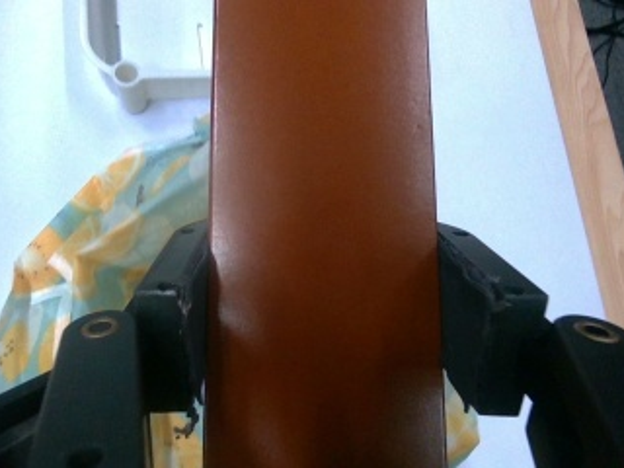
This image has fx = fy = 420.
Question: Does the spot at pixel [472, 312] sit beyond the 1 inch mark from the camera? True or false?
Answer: True

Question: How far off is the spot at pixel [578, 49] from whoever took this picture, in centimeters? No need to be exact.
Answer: 42

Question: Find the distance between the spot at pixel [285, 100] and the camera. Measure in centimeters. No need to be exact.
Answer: 8

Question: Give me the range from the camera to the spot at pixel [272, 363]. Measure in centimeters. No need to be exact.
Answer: 8

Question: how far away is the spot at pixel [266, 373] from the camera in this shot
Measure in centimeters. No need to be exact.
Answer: 8

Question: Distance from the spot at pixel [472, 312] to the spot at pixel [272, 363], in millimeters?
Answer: 36

